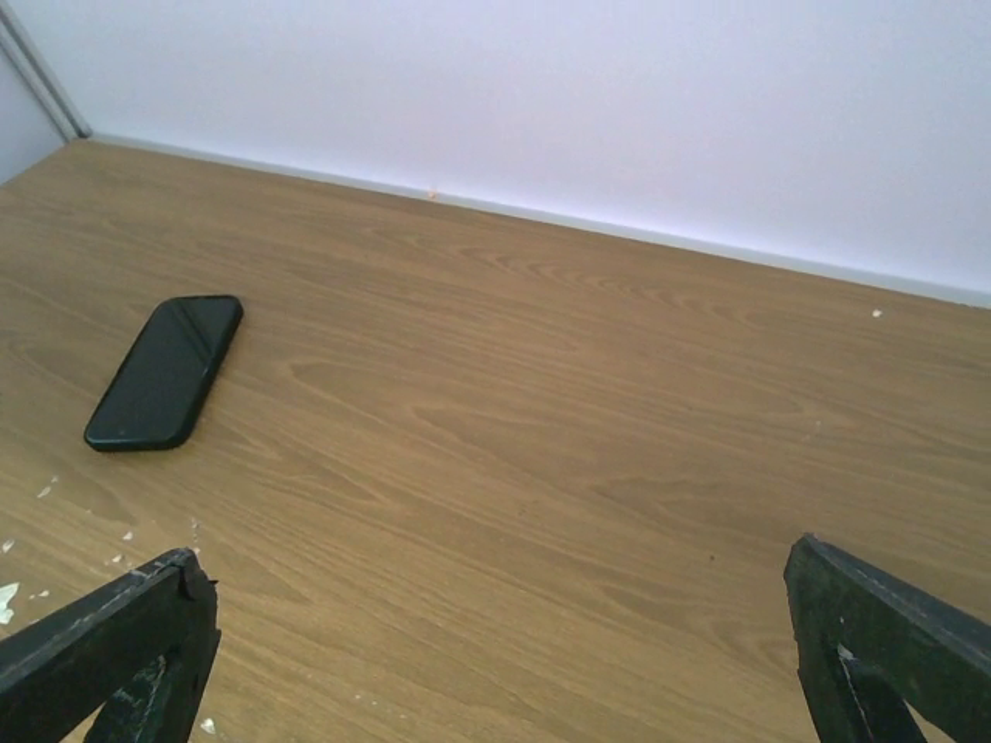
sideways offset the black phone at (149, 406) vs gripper 10.0 in to the left
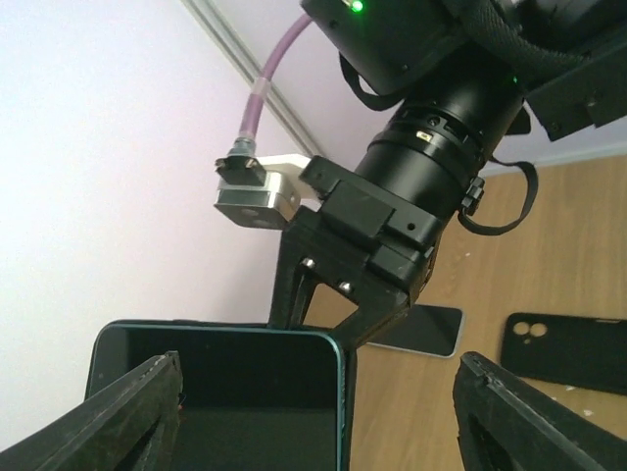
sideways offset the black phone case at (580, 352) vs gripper 11.0 in to the right
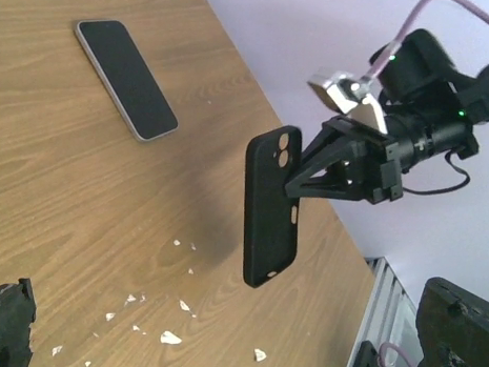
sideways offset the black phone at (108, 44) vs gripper 4.9 in to the left
